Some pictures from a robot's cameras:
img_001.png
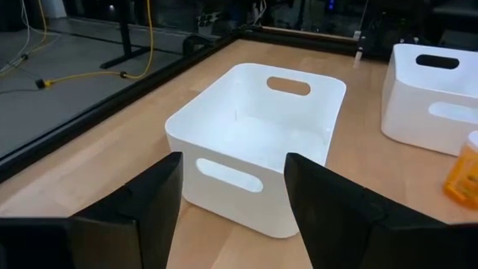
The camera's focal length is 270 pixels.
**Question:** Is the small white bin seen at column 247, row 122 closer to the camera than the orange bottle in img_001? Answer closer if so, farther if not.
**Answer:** farther

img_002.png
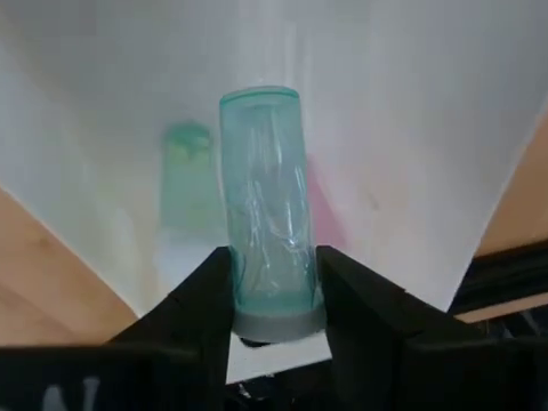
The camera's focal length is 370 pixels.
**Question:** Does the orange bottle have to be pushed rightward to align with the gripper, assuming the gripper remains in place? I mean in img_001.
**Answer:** nope

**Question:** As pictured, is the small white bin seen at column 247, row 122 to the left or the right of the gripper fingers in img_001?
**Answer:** right

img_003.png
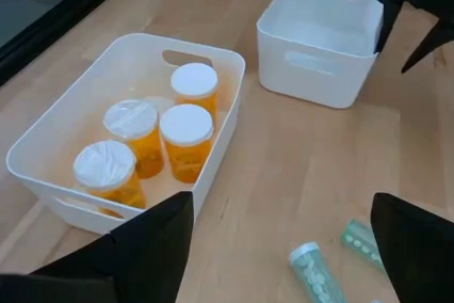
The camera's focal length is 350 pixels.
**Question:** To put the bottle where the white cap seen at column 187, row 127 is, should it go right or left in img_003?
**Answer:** right

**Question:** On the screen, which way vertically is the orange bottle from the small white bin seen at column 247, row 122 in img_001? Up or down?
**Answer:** down

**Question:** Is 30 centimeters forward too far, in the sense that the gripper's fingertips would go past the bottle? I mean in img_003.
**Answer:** yep

